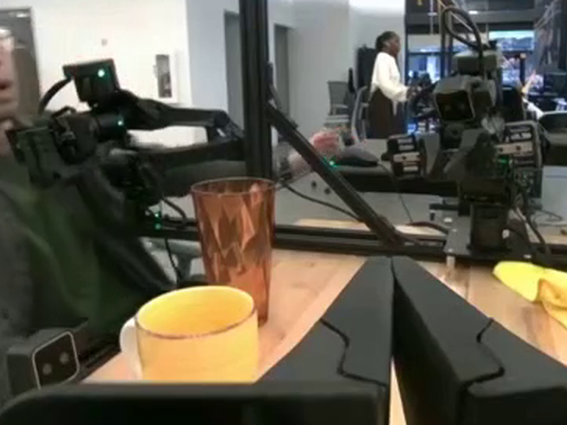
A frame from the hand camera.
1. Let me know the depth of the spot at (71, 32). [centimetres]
Roughly 493.9 cm.
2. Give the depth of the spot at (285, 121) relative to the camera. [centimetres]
Roughly 77.9 cm.
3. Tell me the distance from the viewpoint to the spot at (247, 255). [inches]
Roughly 21.7 in.
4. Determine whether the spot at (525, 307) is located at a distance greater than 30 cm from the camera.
Yes.
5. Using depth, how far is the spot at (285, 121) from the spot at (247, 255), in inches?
Roughly 11.6 in.
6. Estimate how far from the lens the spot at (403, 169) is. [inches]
Roughly 25.2 in.
